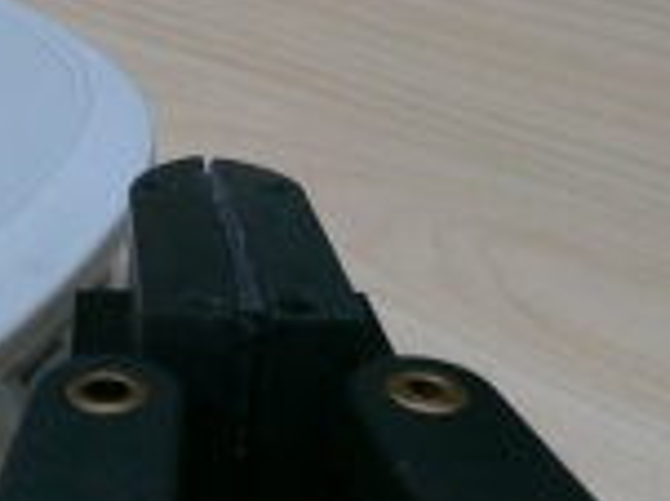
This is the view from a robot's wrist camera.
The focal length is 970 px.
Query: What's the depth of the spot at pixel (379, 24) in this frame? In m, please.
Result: 0.326 m
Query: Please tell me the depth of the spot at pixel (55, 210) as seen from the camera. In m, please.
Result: 0.129 m
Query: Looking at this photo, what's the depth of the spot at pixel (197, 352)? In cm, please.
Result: 7.9 cm
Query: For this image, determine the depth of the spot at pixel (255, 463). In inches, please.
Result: 3.2 in
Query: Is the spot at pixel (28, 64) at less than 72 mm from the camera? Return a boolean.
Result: false
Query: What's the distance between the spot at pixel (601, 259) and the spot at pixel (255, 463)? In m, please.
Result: 0.206 m
